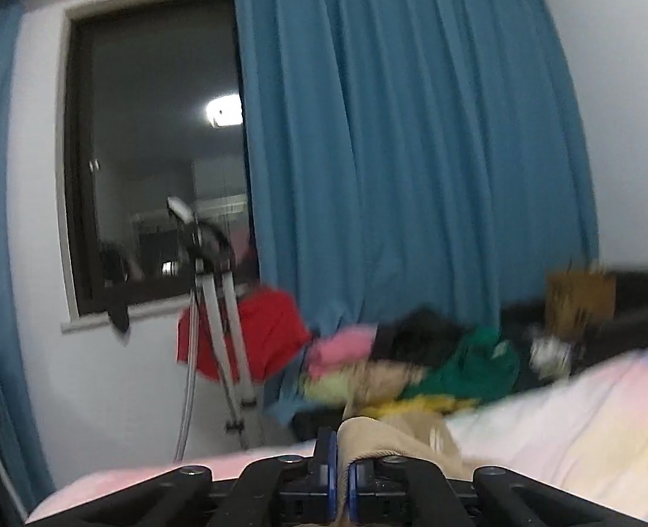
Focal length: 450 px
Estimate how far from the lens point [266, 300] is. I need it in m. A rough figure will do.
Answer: It's about 1.3 m away.
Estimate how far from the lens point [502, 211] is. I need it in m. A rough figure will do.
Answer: It's about 1.8 m away.
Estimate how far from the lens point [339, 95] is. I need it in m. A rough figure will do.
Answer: It's about 1.7 m away.
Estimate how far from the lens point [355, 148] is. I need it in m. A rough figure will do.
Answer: It's about 1.7 m away.
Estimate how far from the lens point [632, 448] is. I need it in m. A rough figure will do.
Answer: It's about 0.4 m away.
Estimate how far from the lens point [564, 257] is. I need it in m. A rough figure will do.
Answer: It's about 1.9 m away.
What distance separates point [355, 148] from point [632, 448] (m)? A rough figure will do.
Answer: The distance is about 1.5 m.
